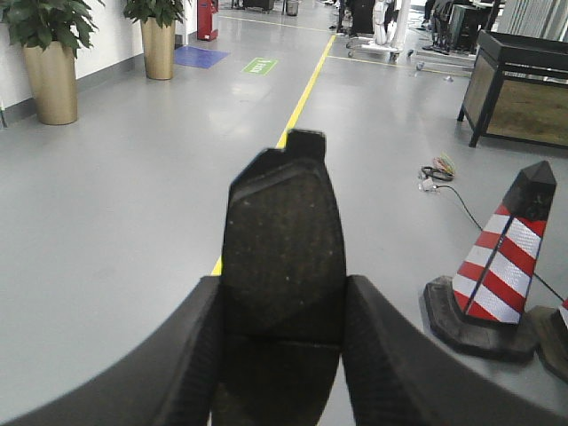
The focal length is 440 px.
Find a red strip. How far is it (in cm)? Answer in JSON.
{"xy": [495, 286], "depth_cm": 149.6}
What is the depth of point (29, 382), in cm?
126.0
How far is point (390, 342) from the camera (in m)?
0.087
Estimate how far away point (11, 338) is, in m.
1.388
